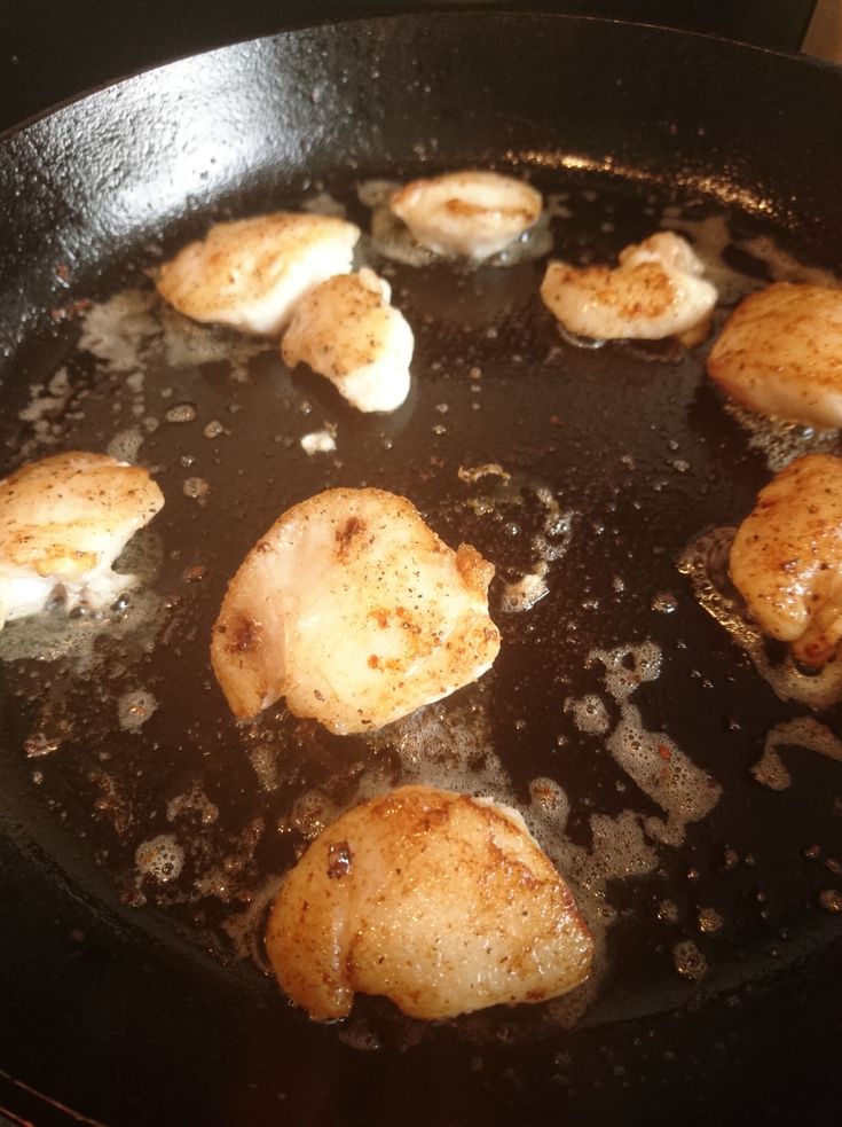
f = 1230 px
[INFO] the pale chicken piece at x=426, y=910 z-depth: 0.273 metres.
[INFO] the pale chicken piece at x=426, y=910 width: 0.068 metres.
